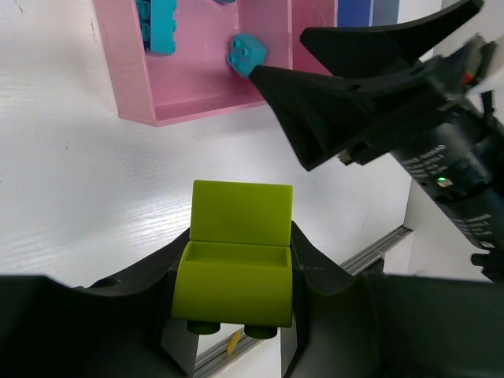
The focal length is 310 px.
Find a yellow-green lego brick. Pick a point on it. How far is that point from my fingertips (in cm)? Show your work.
Where the fingertips would meet: at (239, 226), depth ≈ 14.9 cm
Yellow-green lego brick: at (240, 213), depth ≈ 9.8 cm
Forward = object depth − fingertip depth = 9.8 − 14.9 = -5.1 cm
Right of the fingertips ≈ 0.2 cm
Down from the fingertips ≈ -1.0 cm
Straight-line distance = √(forward² + right² + down²) = √((-5.1)² + 0.2² + (-1.0)²) = 5.2 cm
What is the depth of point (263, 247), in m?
0.096
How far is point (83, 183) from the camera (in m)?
0.262
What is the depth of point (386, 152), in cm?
20.1
